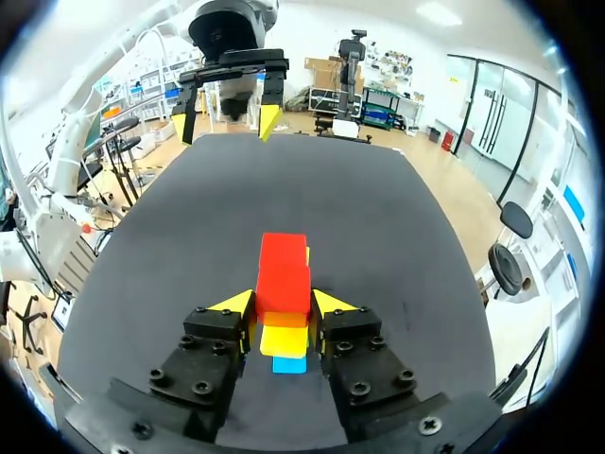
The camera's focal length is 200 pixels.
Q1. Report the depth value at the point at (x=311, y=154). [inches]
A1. 19.3

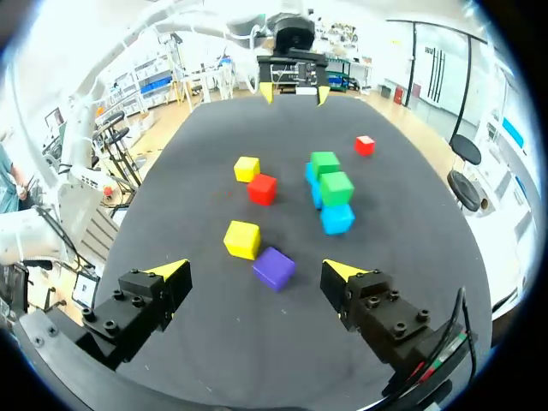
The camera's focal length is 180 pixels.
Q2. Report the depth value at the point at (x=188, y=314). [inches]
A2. 6.3

